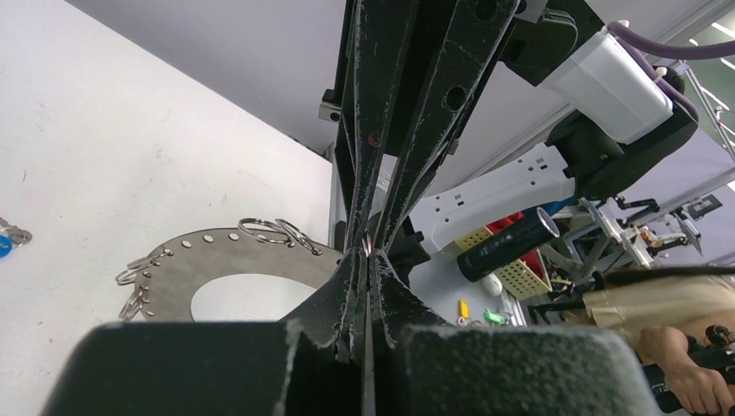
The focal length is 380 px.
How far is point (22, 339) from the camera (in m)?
0.287
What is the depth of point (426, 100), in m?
0.145
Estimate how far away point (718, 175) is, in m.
2.923
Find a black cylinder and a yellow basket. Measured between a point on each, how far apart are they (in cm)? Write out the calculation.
Black cylinder: pixel (531, 231), depth: about 74.9 cm
Yellow basket: pixel (524, 285), depth: about 92.3 cm
Offset in the image plane: about 15.3 cm
Depth offset = 92.3 - 74.9 = 17.4 cm
Straight-line distance = sqrt(offset in the image plane^2 + depth offset^2) = sqrt(15.3^2 + 17.4^2) = 23.2 cm
